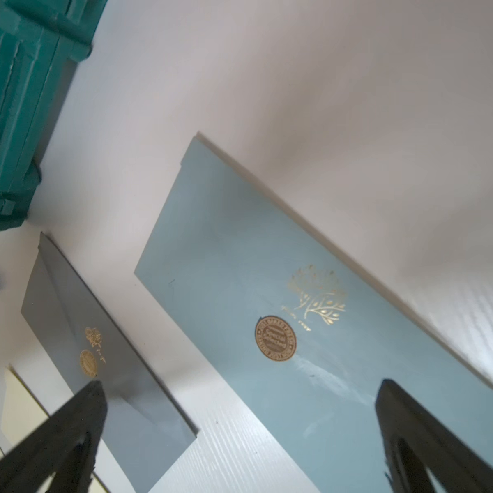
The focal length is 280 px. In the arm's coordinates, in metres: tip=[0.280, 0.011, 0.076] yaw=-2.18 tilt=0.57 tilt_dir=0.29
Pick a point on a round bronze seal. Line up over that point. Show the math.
Round bronze seal: at (275, 339)
Going straight down, the gripper lands at: (294, 321)
Gap right in the image ≈ -0.012 m
Gap up in the image ≈ -0.013 m
Image right, in the arm's axes = (cos(yaw), sin(yaw)) = (cos(-2.18), sin(-2.18)) = (-0.572, -0.820)
Image up, in the arm's axes = (-sin(yaw), cos(yaw)) = (0.820, -0.572)
Move = gap right · image right + gap up · image up = -0.012 · (-0.572, -0.820) + (-0.013) · (0.820, -0.572) = (-0.004, 0.017) m
Target = tip + move = (0.280, 0.011) + (-0.004, 0.017) = (0.276, 0.028) m
Distance to move = √((-0.004)² + 0.017²) = 0.017 m
Lined up before moving (within 0.02 m)? 0.017 < 0.02, so yes
